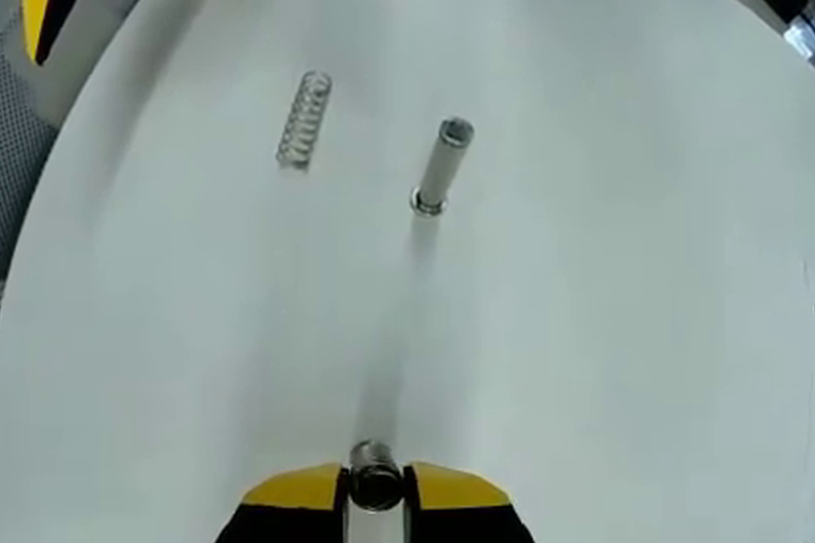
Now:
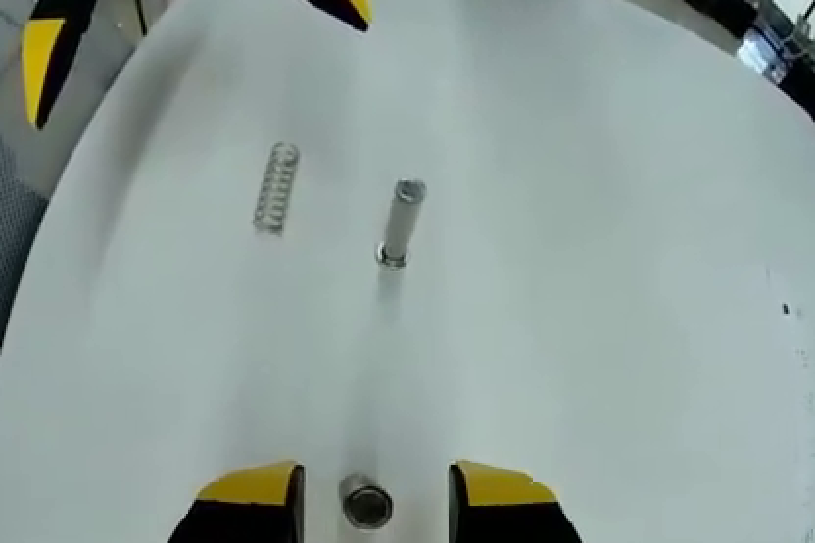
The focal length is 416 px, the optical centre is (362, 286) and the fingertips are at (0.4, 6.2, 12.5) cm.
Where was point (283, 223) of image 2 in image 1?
[309, 158]
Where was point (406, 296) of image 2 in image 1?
[441, 248]
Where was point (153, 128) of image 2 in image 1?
[172, 55]
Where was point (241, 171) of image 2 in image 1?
[267, 100]
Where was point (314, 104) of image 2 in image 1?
[349, 34]
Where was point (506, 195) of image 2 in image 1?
[554, 147]
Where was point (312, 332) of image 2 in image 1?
[336, 281]
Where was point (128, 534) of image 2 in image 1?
[134, 495]
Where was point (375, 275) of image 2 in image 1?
[408, 222]
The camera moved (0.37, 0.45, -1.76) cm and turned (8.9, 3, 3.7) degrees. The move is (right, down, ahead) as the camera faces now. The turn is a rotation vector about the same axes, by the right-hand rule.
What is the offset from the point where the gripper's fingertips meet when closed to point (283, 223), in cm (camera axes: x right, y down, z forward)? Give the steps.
In image 1: (309, 158)
Lens distortion: small
Corrected for the turn = (309, 158) rotated by (-8.9, -3, -3.7) degrees = (283, 229)
Parallax in y = 229 - 223 = 6 px, too small to triangulate
Depth ≈ 21.3 cm
Right of the camera = (x - centre x) · depth / focal length = (283 - 362) · 21.3 / 416 = -4.0 cm
Down from the camera = (y - centre y) · depth / focal length = (223 - 286) · 21.3 / 416 = -3.2 cm
From the fingertips = (right, down, depth) - fingertips = (-4.0, -3.2, 21.3) - (0.4, 6.2, 12.5) = (-4.4, -9.4, 8.8) cm
Would the fingertips close on that exact spot? no
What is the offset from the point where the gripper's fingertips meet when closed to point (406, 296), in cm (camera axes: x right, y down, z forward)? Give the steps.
In image 1: (441, 248)
Lens distortion: too large to triangulate
Depth ≈ 20.4 cm
Right of the camera = (x - centre x) · depth / focal length = (406 - 362) · 20.4 / 416 = 2.2 cm
Down from the camera = (y - centre y) · depth / focal length = (296 - 286) · 20.4 / 416 = 0.5 cm
From the fingertips = (right, down, depth) - fingertips = (2.2, 0.5, 20.4) - (0.4, 6.2, 12.5) = (1.8, -5.7, 7.9) cm
Would the fingertips close on that exact spot? no
